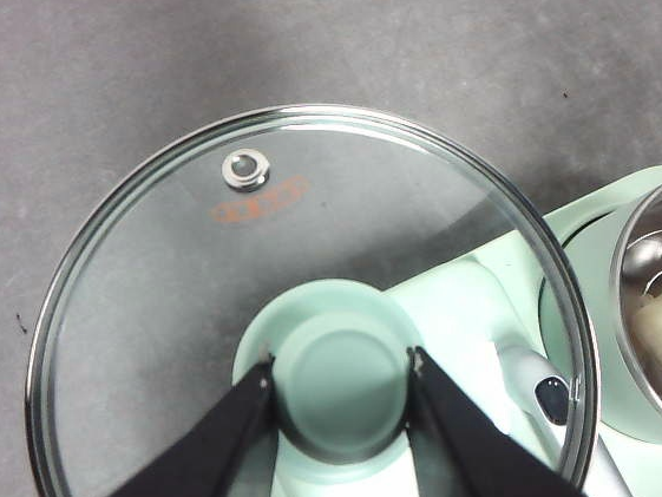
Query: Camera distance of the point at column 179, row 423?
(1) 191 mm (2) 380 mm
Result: 2
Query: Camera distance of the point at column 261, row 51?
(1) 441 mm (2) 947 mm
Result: 1
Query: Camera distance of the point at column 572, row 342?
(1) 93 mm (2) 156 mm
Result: 2
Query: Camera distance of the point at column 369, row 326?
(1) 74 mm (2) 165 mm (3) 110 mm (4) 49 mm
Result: 3
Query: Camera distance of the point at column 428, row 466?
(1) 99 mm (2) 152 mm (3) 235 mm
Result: 1
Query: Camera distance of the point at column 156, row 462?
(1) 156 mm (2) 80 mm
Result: 2
